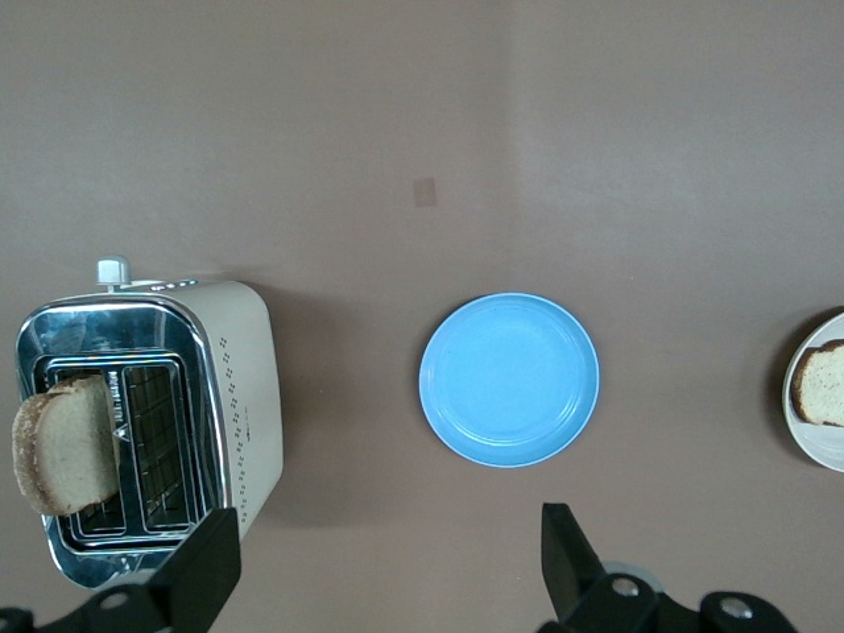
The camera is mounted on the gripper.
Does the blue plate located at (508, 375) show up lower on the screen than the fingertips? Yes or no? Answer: No.
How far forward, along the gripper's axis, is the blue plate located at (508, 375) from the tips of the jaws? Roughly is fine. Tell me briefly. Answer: Estimated 409 millimetres.
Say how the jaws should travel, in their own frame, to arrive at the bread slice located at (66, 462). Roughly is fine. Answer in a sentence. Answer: Measured from the fingertips in the gripper's own frame, the bread slice located at (66, 462) lies 258 millimetres left, 61 millimetres down and 208 millimetres forward.
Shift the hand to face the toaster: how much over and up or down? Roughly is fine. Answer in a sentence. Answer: Move 177 millimetres left and 19 millimetres up to align with the toaster.
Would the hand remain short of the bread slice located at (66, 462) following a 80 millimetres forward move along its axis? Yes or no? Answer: Yes.
